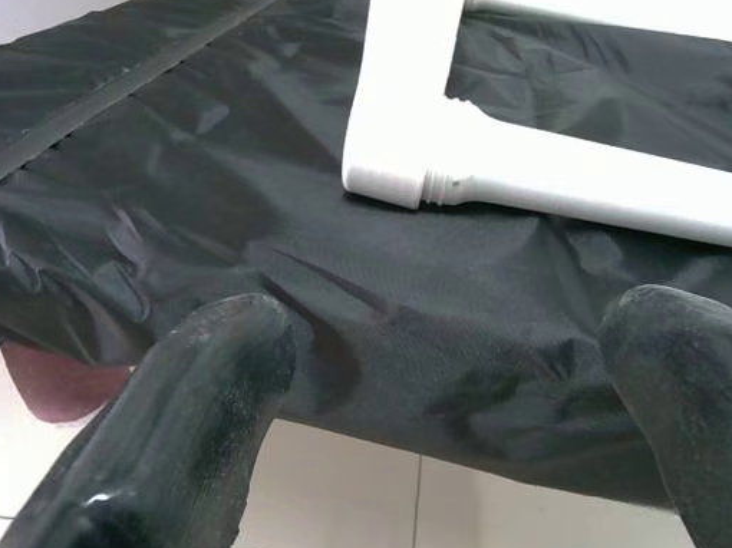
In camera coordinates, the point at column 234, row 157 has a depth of 29 cm.
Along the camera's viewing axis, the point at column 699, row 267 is 25 cm out.
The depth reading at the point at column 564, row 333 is 22 cm.
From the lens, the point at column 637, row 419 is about 9 cm away.
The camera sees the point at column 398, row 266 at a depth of 23 cm.
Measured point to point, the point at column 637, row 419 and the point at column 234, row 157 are 24 cm apart.
